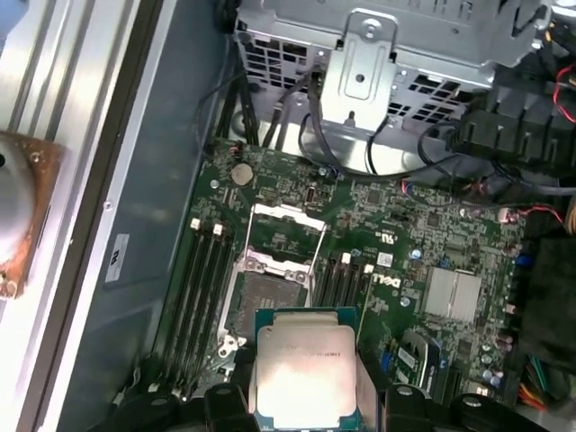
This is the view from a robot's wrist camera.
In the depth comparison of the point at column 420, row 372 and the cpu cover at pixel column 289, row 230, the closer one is the point at column 420, row 372.
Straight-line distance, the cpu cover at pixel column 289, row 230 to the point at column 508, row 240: 202 millimetres.
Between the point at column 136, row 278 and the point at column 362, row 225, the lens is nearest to the point at column 136, row 278.
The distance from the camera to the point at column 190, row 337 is 318 millimetres.
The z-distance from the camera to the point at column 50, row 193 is 349 millimetres.
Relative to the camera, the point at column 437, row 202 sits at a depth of 330 millimetres.
